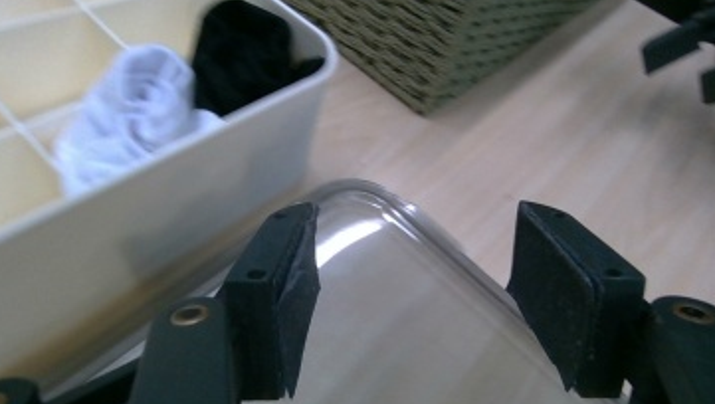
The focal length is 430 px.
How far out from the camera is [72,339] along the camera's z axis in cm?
17.5

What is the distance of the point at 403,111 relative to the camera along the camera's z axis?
0.295 meters

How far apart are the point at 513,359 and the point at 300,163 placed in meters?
0.145

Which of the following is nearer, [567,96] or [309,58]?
[309,58]

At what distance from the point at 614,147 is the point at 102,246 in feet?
1.091

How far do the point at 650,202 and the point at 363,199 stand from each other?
205mm

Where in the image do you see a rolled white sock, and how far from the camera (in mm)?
(137, 109), 171 mm

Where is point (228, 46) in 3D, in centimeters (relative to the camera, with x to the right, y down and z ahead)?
(-5.7, -6.9, 19.4)

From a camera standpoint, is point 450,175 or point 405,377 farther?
point 450,175

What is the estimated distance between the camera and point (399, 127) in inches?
11.25

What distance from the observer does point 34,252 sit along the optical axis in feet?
0.429

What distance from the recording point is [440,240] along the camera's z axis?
0.235 m

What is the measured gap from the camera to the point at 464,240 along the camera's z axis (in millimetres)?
241

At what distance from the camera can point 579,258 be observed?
76mm

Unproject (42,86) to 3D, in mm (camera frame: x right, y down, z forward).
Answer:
(-164, -61, 231)

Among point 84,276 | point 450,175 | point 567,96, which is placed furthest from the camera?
point 567,96

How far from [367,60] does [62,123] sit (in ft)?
0.613

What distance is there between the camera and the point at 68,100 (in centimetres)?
24.3

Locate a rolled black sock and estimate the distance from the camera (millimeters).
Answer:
(242, 54), 194 millimeters
